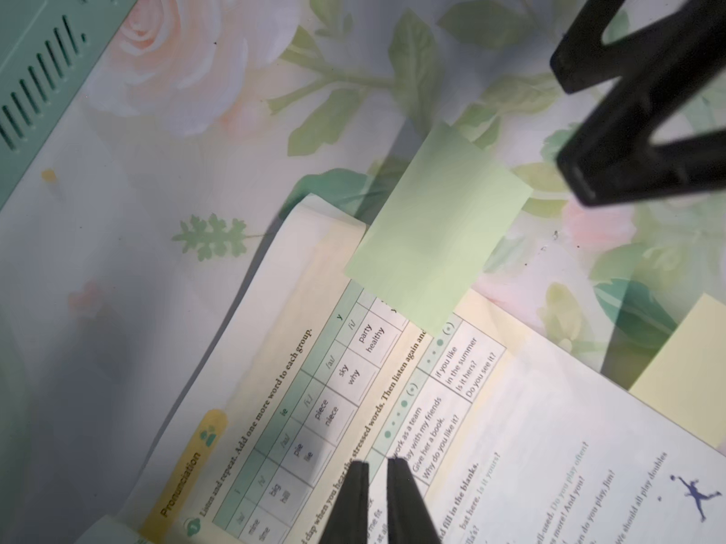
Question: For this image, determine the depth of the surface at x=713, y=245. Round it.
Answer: 15cm.

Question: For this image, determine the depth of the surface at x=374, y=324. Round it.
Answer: 14cm.

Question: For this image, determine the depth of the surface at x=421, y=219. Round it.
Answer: 15cm.

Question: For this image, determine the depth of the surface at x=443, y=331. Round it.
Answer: 14cm.

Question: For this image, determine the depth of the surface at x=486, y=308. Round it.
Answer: 14cm.

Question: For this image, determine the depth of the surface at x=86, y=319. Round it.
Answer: 15cm.

